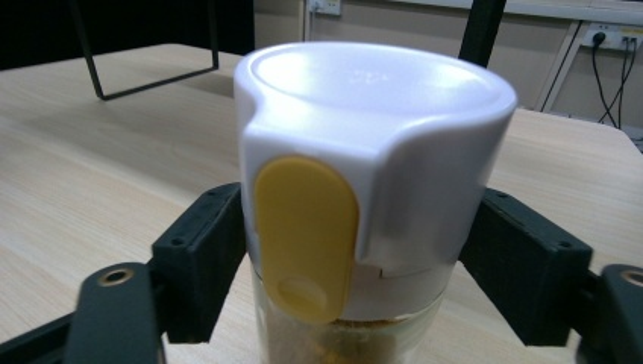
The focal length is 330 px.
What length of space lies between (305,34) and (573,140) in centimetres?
145.4

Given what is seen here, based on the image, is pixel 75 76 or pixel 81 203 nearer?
pixel 81 203

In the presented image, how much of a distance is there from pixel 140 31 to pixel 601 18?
1.589 metres

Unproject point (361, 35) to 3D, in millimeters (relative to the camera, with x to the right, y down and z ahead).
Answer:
(178, -641, 1441)

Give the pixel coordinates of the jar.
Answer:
[372,197]

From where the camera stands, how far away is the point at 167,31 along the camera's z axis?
1337mm

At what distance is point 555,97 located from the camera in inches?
46.71

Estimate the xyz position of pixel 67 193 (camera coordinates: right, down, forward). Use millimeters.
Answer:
(-173, 8, 224)

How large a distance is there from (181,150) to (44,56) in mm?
1151

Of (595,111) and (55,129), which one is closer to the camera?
(55,129)

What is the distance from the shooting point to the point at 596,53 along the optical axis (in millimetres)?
1080

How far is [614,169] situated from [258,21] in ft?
5.655

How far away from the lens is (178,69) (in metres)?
0.490

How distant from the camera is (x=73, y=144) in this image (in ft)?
0.929

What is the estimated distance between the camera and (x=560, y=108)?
1195mm

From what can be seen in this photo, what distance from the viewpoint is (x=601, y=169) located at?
28.0 centimetres

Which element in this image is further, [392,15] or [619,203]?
[392,15]

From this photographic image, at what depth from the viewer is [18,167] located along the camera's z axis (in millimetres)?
247
